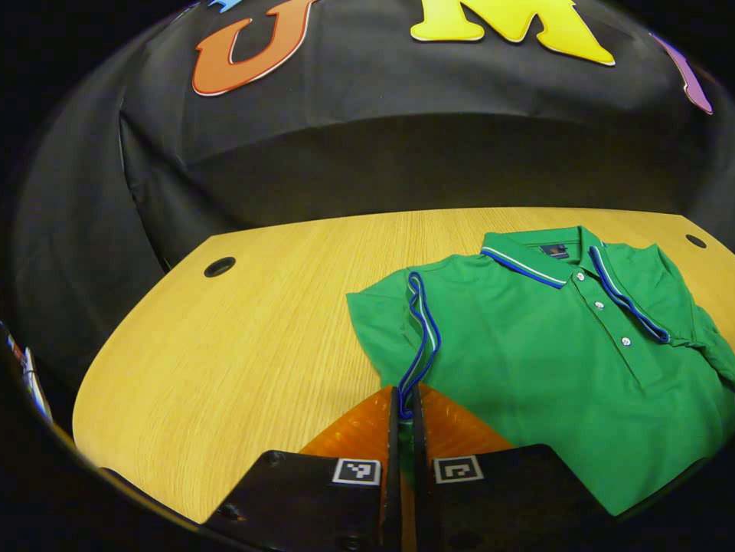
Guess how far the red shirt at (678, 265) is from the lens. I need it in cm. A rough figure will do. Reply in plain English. This photo doesn't show any red shirt.
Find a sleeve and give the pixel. (409, 330)
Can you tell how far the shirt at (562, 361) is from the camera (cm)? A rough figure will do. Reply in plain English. About 12 centimeters from the camera.
